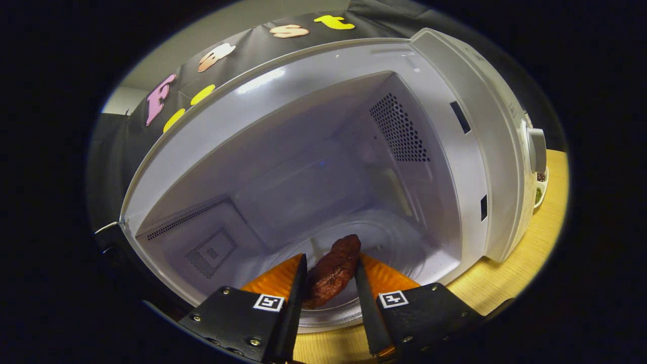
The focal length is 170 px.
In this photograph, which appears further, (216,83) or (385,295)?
(216,83)

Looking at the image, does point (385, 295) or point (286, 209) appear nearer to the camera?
point (385, 295)

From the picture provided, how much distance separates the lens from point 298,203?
32.7cm

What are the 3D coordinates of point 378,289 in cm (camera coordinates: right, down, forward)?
(2.9, 6.7, 7.6)

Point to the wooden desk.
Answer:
(535, 242)

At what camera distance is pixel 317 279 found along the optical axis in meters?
0.104

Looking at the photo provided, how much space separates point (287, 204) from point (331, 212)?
0.092m

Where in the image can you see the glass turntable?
(399,242)

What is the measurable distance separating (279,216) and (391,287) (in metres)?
0.292

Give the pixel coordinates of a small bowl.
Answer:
(543, 189)

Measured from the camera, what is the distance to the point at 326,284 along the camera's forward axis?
100mm

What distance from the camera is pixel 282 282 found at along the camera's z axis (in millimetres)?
85

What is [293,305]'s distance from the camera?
6.2 cm

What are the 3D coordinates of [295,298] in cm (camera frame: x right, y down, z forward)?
(-1.8, 6.8, 7.0)

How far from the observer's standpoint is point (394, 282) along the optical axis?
8.0cm

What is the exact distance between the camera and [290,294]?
72 mm

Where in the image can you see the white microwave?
(486, 152)

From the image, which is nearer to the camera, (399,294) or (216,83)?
(399,294)

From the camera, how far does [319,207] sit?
1.085 ft

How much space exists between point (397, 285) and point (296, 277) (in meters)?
0.065

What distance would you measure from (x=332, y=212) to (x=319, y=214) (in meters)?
0.028
